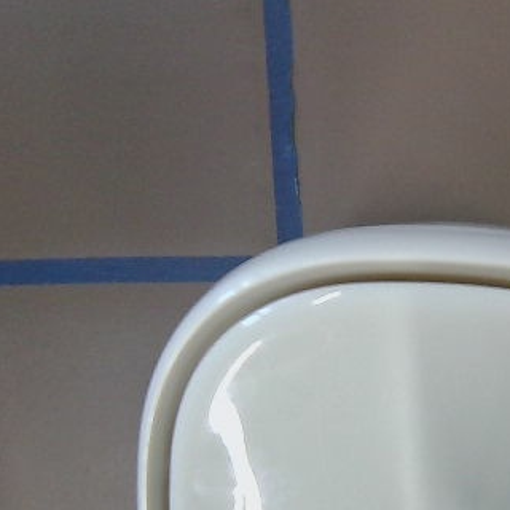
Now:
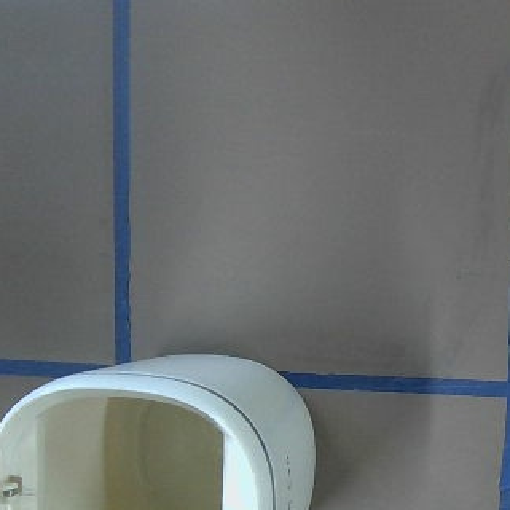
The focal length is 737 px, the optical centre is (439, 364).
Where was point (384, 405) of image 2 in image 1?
out of view
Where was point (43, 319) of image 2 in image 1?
[154, 187]
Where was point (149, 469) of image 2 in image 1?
hidden
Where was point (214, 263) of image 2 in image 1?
[438, 68]
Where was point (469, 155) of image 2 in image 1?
out of view
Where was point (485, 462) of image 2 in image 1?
out of view
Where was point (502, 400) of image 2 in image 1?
out of view
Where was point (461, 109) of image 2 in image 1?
out of view
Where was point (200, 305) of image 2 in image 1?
[415, 143]
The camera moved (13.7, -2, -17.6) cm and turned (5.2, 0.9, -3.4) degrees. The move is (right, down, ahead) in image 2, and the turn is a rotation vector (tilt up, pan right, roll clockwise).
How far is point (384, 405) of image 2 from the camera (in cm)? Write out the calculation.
Same point in image 1: out of view, so can't triangulate
Depth by eye ≈ 45.2 cm
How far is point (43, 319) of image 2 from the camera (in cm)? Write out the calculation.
Same point in image 1: (154, 187)
Lens distortion: small
Corrected for the turn = (154, 187) rotated by (-5.2, -0.9, 3.4) degrees = (155, 239)
Parallax in x = 155 − 43 = 112 px
Pixels from centre = 155 − 439 = -284 px
Depth = (focal length × move right − pixels from centre × move ahead) / parallax = (737 × 13.7 − (-284) × (-17.6)) / 112 = (10096.9 − 4998.4) / 112 = 5098.5 / 112 = 45.5 cm
